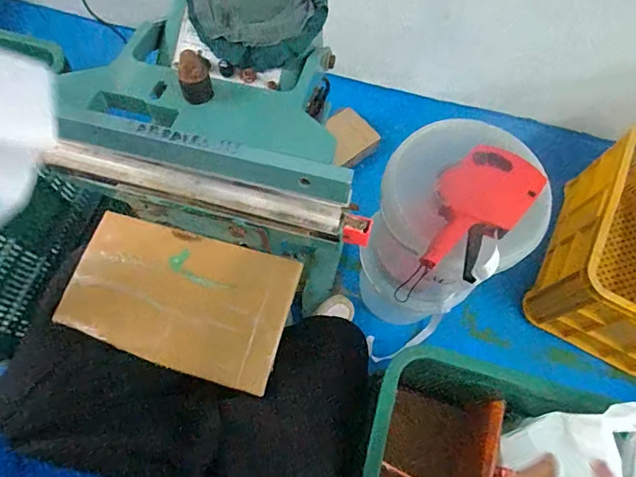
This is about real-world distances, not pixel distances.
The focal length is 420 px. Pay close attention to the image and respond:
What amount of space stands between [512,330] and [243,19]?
1.01 metres

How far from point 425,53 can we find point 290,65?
87.1cm

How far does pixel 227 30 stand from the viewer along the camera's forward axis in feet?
1.59

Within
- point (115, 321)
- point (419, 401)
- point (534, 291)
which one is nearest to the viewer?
point (115, 321)

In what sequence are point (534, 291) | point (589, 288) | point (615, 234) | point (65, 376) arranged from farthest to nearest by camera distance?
point (615, 234) > point (534, 291) > point (589, 288) > point (65, 376)

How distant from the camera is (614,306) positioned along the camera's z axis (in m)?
0.88

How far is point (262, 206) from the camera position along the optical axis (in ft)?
1.54

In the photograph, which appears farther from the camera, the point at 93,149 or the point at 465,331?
the point at 465,331

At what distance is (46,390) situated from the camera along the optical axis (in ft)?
1.49

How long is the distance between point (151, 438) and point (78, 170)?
1.016 ft

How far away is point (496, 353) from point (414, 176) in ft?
2.16

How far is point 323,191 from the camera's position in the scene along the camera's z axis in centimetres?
41.9

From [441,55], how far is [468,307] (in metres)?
0.72

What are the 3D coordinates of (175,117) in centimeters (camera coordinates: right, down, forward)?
(-14.4, -12.2, 42.8)

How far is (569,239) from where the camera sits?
106.4 cm

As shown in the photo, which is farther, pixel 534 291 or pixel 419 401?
pixel 534 291

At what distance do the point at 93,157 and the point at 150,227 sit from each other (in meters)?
0.12

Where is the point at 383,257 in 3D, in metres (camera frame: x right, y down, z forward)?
(0.136, 0.038, 0.876)

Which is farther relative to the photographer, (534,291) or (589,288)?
(534,291)

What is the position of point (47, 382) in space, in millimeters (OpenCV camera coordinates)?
(-296, 158, 463)

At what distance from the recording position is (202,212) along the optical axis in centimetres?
51.1

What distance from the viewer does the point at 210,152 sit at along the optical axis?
0.41 metres

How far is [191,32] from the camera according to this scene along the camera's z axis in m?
0.51
